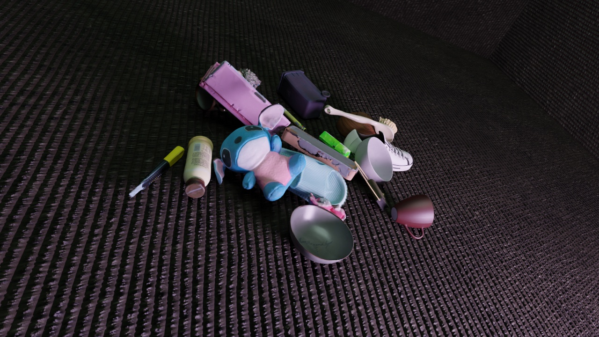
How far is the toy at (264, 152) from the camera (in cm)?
96.4
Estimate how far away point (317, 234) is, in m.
0.876
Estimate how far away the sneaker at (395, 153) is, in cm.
131.5
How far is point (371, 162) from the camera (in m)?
1.185
